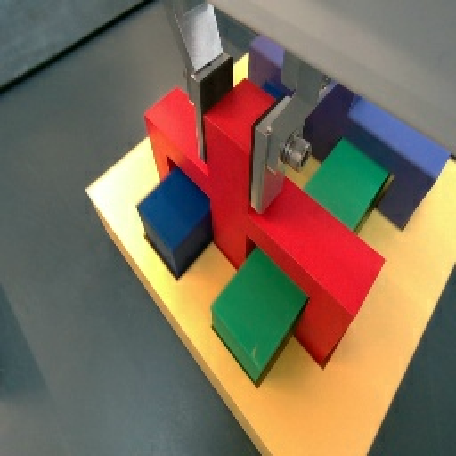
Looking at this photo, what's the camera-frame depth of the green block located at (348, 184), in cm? Its depth is about 18.8 centimetres.
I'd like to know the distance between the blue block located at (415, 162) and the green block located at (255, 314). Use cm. That's roughly 12.7 centimetres.
